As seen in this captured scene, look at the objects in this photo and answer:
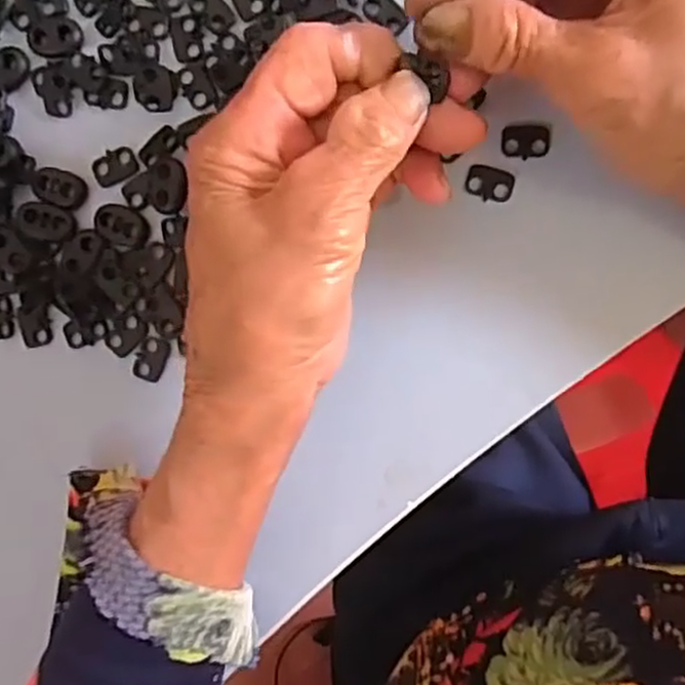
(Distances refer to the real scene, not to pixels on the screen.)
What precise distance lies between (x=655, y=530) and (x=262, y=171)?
301 mm

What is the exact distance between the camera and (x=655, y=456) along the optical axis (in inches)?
18.89

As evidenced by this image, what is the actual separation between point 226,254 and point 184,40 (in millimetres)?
132

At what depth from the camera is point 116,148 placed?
30.9 centimetres

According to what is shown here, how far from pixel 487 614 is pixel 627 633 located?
8.1cm

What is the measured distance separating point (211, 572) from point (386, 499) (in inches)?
3.13

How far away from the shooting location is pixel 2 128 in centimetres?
31.3

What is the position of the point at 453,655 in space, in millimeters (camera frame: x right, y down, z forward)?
(59, 163, 375)

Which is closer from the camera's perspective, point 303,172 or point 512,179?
point 303,172

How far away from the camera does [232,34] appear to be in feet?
0.977

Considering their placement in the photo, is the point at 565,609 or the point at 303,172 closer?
the point at 303,172

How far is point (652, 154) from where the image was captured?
21.8cm

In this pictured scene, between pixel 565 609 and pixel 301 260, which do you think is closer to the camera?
pixel 301 260

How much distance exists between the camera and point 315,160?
21.3 centimetres

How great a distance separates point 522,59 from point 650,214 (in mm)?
91

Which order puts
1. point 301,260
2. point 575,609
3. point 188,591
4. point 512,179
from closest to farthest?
1. point 301,260
2. point 188,591
3. point 512,179
4. point 575,609

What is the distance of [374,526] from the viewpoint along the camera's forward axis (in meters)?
0.299

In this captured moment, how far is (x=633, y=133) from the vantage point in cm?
21.4

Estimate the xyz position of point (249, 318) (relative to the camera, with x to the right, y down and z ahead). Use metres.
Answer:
(-0.026, -0.007, 0.212)

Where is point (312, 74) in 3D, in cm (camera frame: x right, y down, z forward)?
(-0.9, -8.2, 22.8)

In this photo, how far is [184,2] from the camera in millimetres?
301

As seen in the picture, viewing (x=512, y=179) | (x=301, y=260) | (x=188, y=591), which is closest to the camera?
(x=301, y=260)
